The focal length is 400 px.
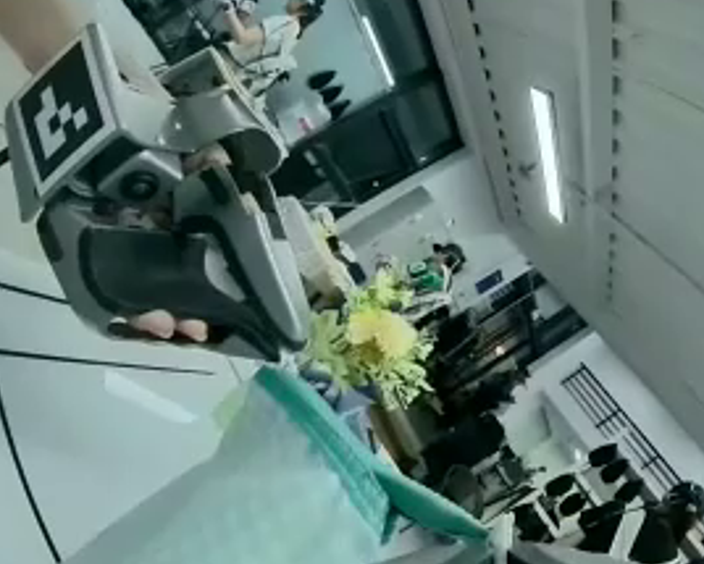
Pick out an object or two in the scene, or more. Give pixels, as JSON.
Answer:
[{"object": "pouch", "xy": [229, 510]}]

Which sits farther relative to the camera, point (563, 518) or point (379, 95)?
point (379, 95)

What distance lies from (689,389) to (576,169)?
235.8 centimetres

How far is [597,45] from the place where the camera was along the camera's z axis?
6.201 feet

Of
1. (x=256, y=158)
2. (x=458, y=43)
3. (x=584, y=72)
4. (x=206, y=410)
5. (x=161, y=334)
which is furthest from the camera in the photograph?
(x=458, y=43)

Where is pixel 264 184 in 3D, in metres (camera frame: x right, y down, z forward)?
(-0.056, -0.060, 0.261)

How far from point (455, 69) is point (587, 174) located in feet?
6.346

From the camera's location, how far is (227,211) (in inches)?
8.96

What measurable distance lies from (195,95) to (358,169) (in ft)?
14.635

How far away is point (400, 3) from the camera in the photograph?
142.80 inches

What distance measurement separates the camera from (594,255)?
3.175 meters

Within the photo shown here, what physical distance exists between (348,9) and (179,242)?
13.896 feet

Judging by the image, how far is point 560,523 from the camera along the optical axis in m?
2.307

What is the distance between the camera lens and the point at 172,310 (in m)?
0.203

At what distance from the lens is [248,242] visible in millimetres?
225

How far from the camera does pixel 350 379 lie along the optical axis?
578 millimetres

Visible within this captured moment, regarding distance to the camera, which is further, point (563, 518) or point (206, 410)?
point (563, 518)

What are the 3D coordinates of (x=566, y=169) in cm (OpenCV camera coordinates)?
(177.2, -105.8, 309.6)
